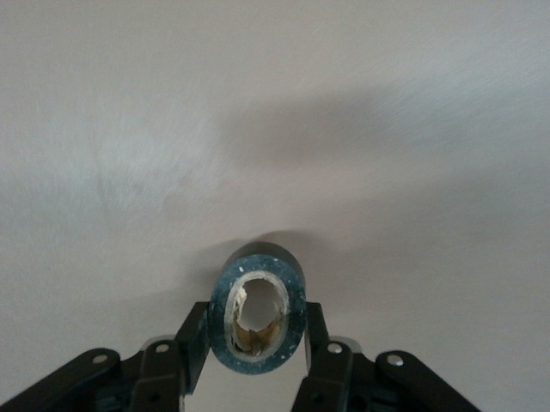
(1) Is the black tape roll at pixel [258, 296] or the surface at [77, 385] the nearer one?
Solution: surface at [77, 385]
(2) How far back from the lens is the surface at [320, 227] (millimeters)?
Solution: 180
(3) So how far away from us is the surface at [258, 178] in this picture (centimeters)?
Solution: 17.4
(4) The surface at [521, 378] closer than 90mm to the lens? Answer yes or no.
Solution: No.
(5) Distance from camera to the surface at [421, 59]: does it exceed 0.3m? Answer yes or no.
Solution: No.
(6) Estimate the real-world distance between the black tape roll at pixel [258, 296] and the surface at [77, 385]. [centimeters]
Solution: 10.0
